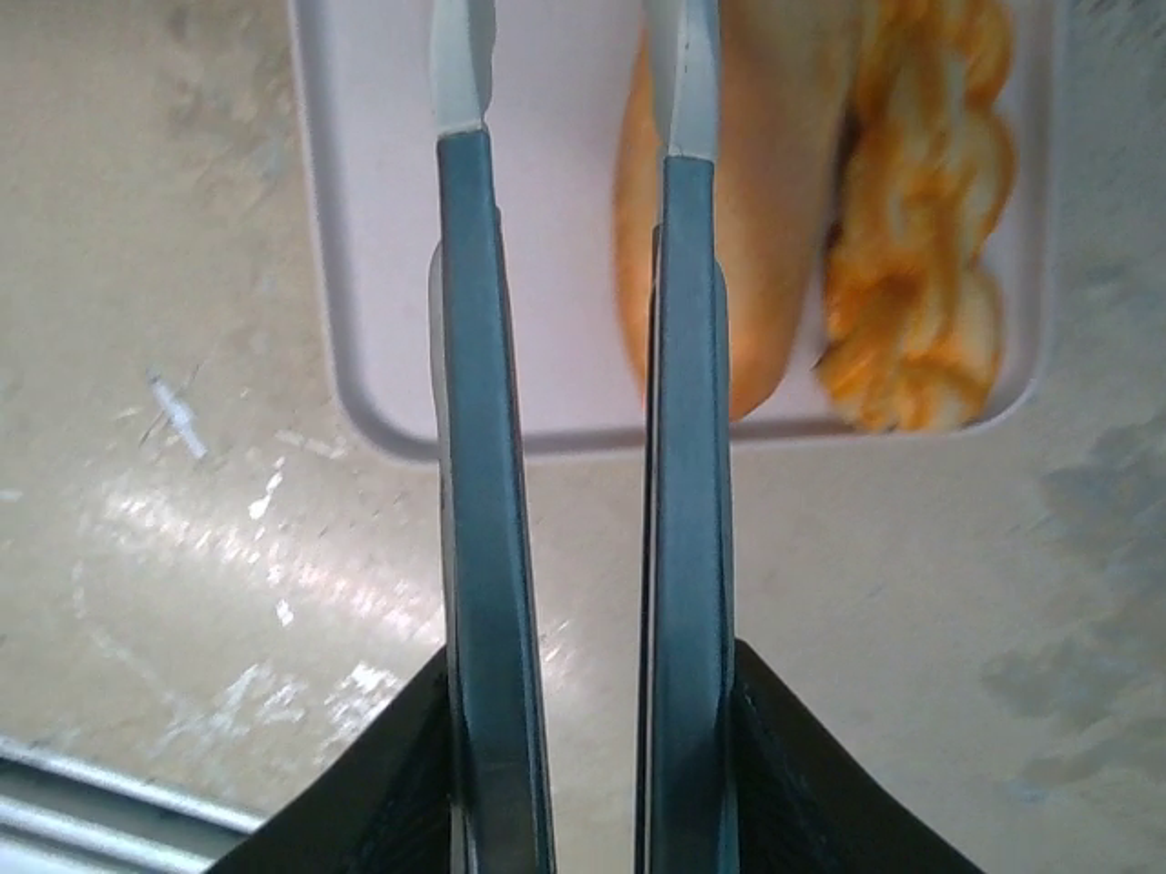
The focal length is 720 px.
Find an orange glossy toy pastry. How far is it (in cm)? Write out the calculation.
Location: (908, 363)
Endpoints: (842, 208), (997, 219)
Apparent size = √((997 - 842)² + (219 - 208)²) = 155 px
Real size ≈ 5.6 cm
Depth = focal length × real size / apparent size = 720 × 5.6 / 155 = 26.0 cm
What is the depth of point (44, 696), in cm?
28.6
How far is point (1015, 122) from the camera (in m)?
0.27
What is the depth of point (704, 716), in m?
0.08
